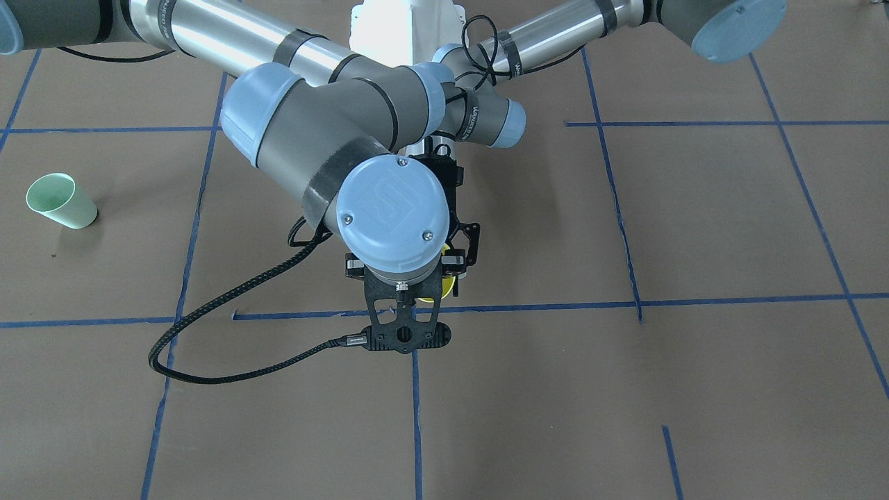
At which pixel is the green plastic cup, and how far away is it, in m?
(58, 196), 0.836 m
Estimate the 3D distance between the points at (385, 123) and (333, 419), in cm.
52.3
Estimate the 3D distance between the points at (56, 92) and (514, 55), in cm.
93.8
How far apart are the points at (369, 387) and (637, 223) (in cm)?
58.4
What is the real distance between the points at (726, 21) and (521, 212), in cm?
43.1
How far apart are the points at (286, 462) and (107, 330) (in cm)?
37.9
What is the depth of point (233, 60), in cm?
49.5
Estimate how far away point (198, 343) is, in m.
0.80
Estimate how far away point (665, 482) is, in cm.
73.5
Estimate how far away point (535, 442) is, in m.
0.76
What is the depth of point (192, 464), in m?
0.72
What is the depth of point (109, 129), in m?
0.96
